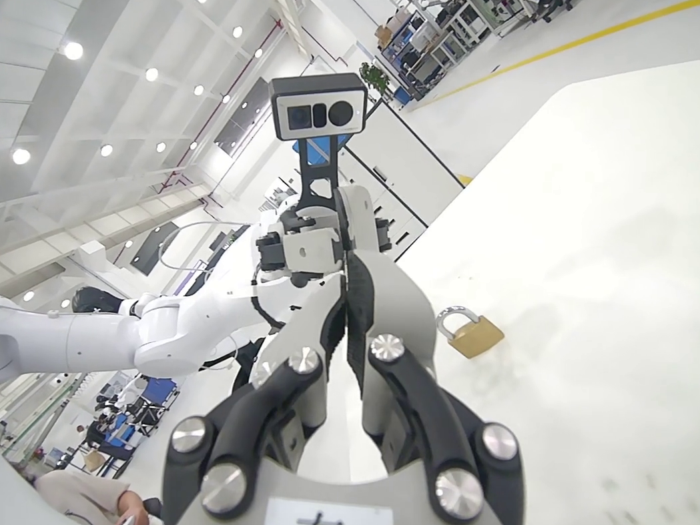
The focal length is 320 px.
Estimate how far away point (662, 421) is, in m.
0.167
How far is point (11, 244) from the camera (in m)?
4.066
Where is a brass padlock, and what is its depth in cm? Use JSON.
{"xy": [476, 335], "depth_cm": 30.6}
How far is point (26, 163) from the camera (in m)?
3.496
